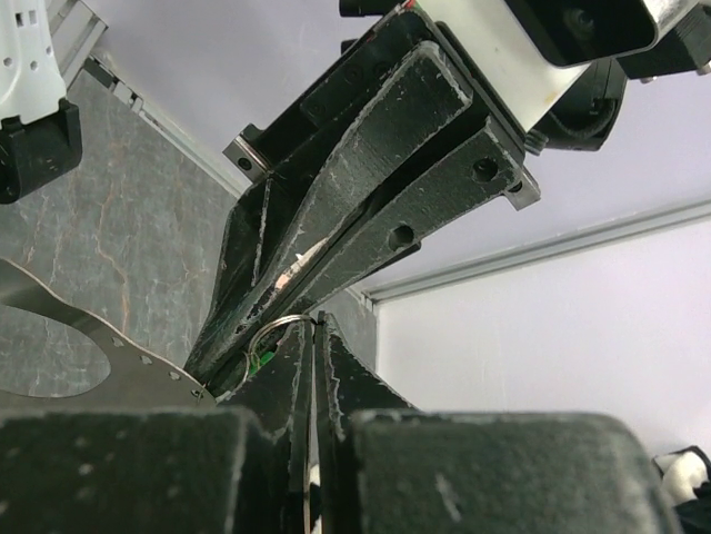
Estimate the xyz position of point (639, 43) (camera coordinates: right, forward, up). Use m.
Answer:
(0.069, 0.122, 0.054)

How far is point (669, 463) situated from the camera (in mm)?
664

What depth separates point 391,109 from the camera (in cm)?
14.0

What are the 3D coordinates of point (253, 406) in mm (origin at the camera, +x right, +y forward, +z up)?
(-17, 78, -23)

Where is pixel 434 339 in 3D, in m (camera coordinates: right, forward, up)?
(0.155, 0.965, -0.144)

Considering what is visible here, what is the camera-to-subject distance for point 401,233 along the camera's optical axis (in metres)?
0.16

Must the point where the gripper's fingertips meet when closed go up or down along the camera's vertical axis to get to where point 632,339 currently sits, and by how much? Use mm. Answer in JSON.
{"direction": "down", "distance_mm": 97}

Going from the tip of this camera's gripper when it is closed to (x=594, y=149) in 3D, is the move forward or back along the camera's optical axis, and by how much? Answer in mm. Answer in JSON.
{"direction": "forward", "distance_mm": 74}

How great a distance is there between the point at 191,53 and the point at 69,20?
5.72 inches

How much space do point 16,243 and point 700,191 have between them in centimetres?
95.0

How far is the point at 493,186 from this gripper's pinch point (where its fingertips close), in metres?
0.07

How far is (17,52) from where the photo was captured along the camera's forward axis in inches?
11.53

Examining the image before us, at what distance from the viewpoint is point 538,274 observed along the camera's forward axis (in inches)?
36.35

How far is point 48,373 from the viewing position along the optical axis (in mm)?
425

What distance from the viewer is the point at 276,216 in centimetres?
17.6

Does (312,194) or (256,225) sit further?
(256,225)

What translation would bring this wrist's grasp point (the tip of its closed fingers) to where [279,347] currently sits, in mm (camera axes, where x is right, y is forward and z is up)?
(-5, -37, -2)

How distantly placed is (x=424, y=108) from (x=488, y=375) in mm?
800

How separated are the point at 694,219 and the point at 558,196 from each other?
223 mm

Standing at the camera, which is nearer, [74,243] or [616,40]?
[616,40]

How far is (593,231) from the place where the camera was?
880 mm

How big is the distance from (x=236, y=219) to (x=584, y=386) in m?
0.76

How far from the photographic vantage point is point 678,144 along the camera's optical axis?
726 millimetres

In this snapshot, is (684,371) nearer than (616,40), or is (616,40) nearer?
(616,40)

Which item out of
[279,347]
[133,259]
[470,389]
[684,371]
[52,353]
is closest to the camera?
[279,347]

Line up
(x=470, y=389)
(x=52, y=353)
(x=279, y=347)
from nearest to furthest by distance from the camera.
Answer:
1. (x=279, y=347)
2. (x=52, y=353)
3. (x=470, y=389)

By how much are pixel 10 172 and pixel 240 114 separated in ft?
1.37
